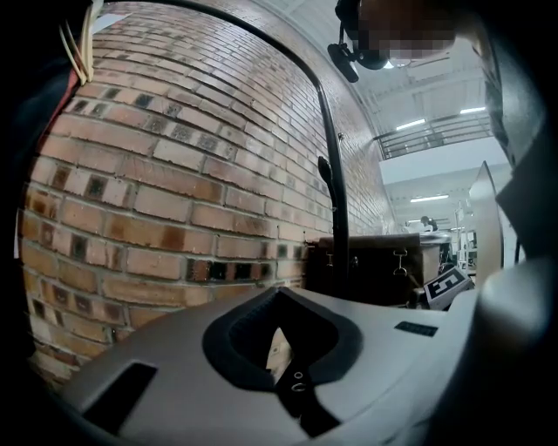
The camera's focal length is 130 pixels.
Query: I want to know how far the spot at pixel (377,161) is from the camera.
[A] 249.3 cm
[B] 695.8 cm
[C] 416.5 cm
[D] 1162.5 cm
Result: A
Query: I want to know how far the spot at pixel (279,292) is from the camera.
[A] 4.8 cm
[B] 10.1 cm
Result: B
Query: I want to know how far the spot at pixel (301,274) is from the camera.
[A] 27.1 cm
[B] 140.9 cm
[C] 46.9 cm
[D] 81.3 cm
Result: C
